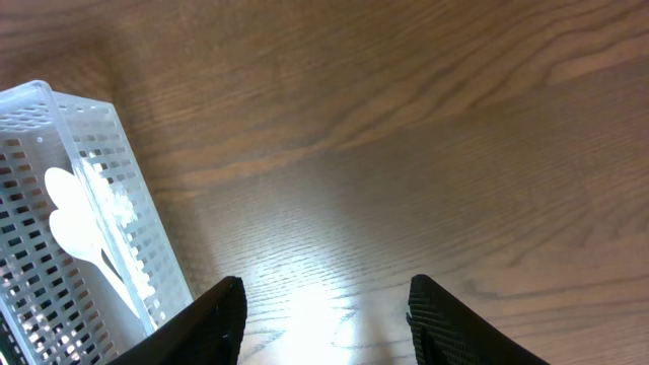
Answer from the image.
### how far is the white basket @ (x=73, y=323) off the gripper centerline, left or right? [cm] Return JSON. Positive means right.
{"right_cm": -26.0}

### Along the gripper's pointing direction, would the white basket lie beyond a 30 centimetres advance? Return JSON.
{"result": false}

